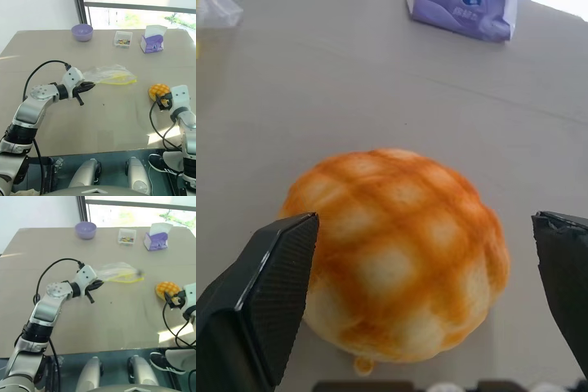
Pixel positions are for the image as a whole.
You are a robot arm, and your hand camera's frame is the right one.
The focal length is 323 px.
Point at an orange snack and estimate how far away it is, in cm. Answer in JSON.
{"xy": [395, 253], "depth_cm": 10.0}
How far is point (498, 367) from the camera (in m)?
0.122
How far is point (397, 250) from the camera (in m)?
0.100
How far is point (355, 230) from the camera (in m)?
0.104
